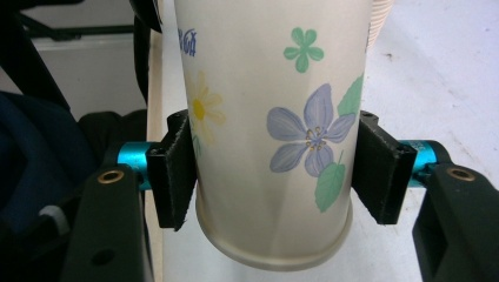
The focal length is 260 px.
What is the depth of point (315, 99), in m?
0.071
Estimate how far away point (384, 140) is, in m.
0.083
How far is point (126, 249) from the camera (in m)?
0.049
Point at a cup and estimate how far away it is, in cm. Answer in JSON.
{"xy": [274, 52], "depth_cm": 6.5}
